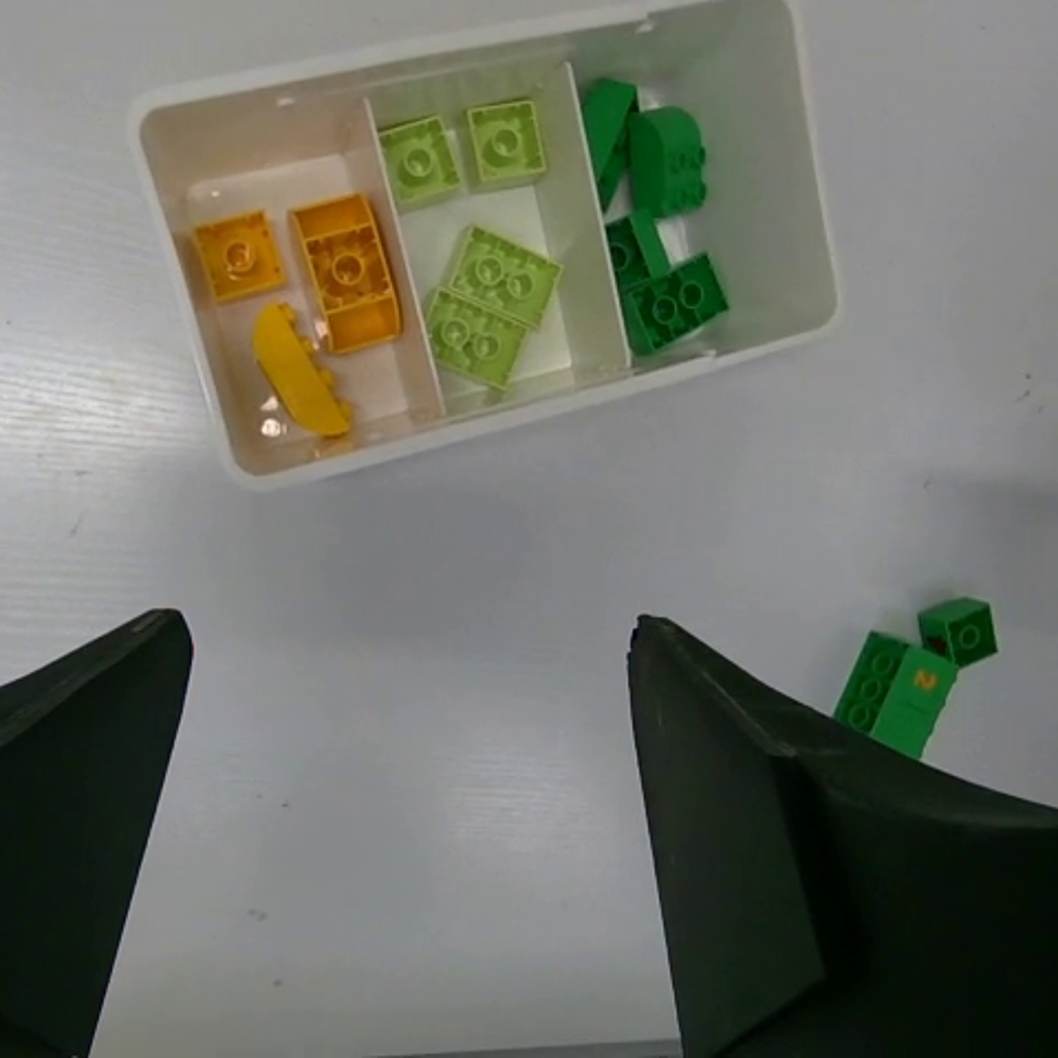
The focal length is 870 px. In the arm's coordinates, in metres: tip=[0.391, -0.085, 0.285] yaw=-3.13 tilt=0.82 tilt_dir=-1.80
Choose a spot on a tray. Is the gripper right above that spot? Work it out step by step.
Tray: pixel (386, 446)
Going straight down, the gripper lands at: (276, 521)
Offset right in the picture ≈ 0.034 m
Offset up in the picture ≈ 0.035 m
Picture right, in the arm's axes = (cos(yaw), sin(yaw)) = (cos(-3.13), sin(-3.13)) = (-1.000, -0.012)
Picture up, in the arm's axes = (-sin(yaw), cos(yaw)) = (0.012, -1.000)
Move = offset right × picture right + offset up × picture up = 0.034 × (-1.000, -0.012) + 0.035 × (0.012, -1.000) = (-0.034, -0.035) m
Target = tip + move = (0.391, -0.085) + (-0.034, -0.035) = (0.357, -0.120) m
Length of the move = √((-0.034)² + (-0.035)²) = 0.049 m
Lined up (within 0.02 m)? 0.049 ≥ 0.02, so no
